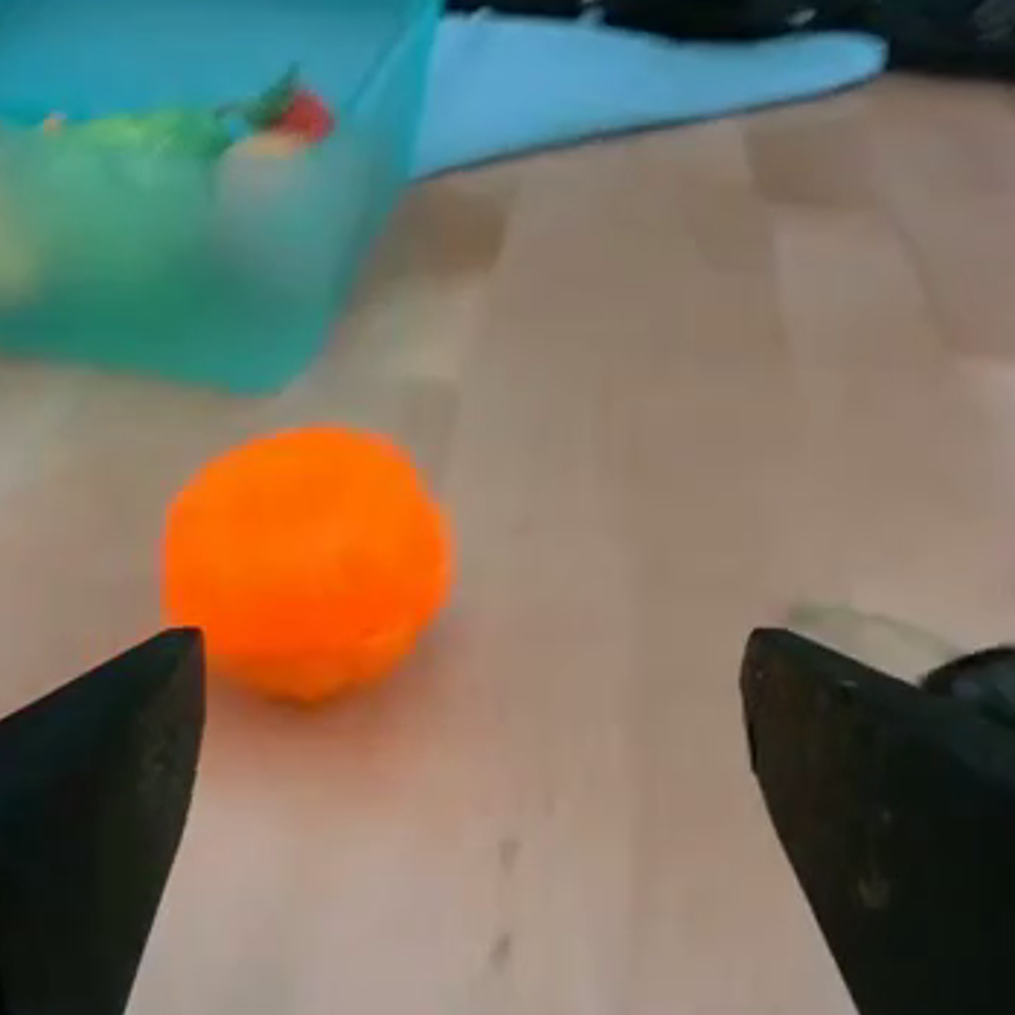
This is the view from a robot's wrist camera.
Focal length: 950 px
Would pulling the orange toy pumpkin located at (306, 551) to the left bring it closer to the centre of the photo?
no
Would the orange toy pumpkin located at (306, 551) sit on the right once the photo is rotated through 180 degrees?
yes
